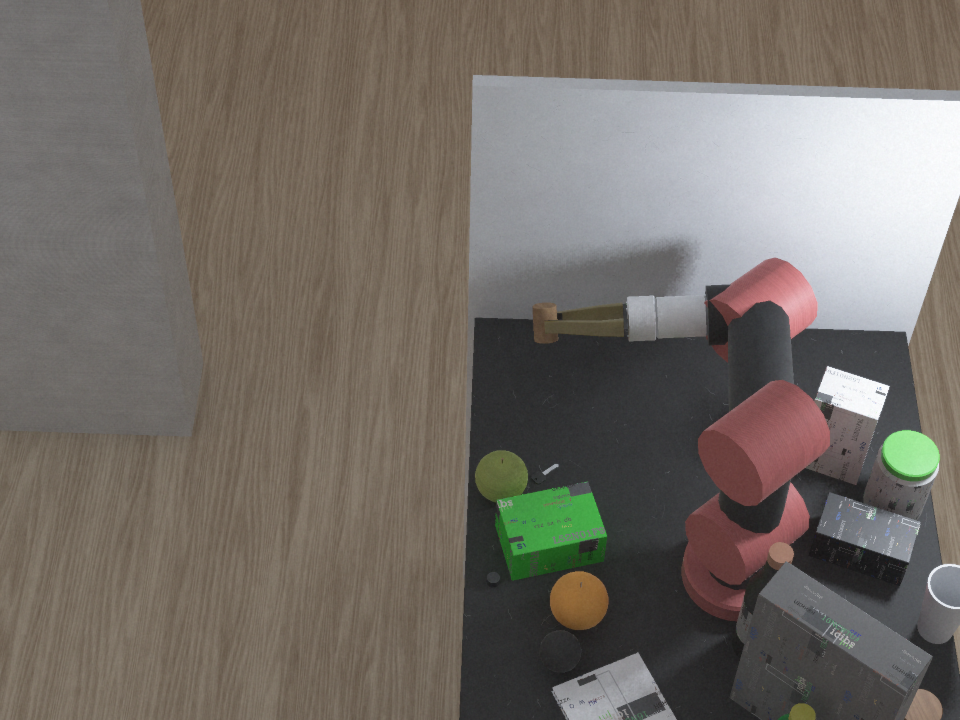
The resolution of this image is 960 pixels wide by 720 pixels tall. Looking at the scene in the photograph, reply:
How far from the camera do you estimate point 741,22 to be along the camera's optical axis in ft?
13.864

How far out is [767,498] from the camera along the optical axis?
85.09 inches

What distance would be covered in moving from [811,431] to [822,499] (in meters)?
0.379

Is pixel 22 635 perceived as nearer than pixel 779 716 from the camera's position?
No

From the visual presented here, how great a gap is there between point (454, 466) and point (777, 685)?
52.32 inches

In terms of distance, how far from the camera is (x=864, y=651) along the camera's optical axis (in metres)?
2.015

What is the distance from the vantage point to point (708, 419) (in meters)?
2.543

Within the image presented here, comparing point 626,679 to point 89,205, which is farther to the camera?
point 89,205

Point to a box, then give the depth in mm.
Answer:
[847, 422], 2381 mm

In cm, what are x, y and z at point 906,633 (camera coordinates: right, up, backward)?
(56.8, -36.5, -233.1)

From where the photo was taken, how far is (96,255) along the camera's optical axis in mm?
3020

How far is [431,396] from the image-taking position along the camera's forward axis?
351.6cm

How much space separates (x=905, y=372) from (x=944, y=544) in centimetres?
83.0

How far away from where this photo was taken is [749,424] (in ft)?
6.858

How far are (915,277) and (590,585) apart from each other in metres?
0.696

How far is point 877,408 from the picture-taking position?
2363 mm

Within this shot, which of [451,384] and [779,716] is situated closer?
[779,716]

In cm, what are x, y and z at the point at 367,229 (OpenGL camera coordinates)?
(-24.4, 28.3, -379.0)
